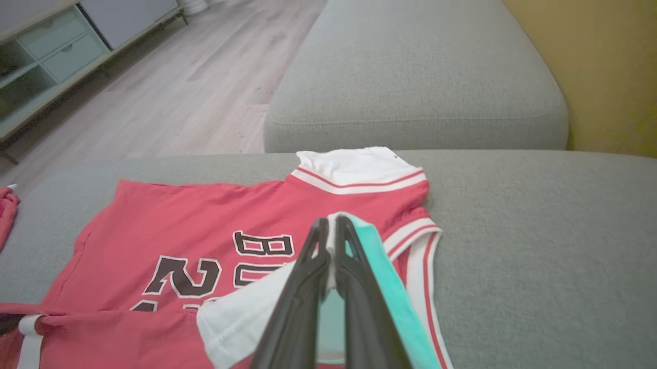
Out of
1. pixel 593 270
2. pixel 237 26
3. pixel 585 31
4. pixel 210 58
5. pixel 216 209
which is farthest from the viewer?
pixel 237 26

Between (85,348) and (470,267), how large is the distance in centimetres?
34.7

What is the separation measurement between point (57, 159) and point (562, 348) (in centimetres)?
197.0

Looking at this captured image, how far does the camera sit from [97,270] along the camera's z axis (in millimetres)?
281

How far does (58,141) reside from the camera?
1396 millimetres

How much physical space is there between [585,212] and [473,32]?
46.6 cm

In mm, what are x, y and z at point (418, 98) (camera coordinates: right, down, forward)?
(152, -183, 428)

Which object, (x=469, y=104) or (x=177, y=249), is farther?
(x=469, y=104)

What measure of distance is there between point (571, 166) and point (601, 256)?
0.407 ft

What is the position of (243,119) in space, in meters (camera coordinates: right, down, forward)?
(-0.393, -0.397, 1.160)

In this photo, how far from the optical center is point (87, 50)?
5.274 feet

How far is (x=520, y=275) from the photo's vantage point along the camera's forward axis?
20.5cm

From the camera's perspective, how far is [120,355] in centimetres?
20.7

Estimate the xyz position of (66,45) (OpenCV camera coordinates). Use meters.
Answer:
(-1.664, -1.017, 1.491)

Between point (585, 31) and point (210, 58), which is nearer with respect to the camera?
point (585, 31)

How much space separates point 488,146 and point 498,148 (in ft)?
0.053

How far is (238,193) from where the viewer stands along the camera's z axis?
313 mm

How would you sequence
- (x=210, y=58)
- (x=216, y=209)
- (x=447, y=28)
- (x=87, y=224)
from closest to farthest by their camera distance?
(x=216, y=209), (x=87, y=224), (x=447, y=28), (x=210, y=58)

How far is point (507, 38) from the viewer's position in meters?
0.498

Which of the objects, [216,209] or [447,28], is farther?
[447,28]

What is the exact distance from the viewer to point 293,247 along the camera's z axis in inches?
9.87

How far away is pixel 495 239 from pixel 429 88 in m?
0.309

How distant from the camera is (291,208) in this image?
11.08 inches
